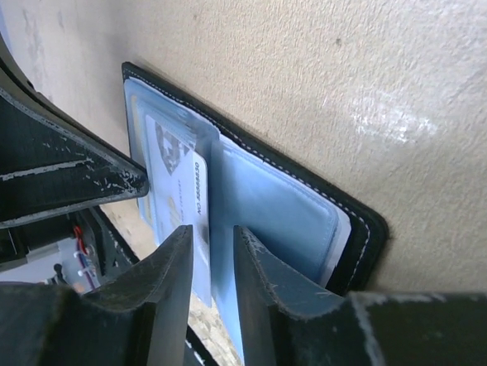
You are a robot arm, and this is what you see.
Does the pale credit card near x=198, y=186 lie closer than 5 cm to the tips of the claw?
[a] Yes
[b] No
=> [a]
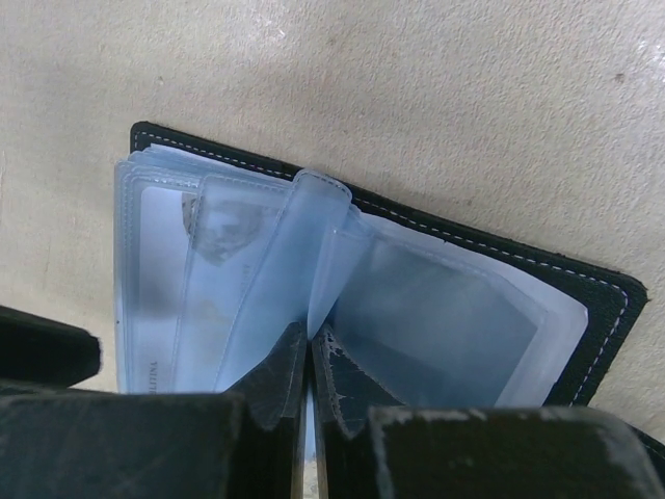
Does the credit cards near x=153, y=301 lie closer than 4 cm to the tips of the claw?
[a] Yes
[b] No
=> [b]
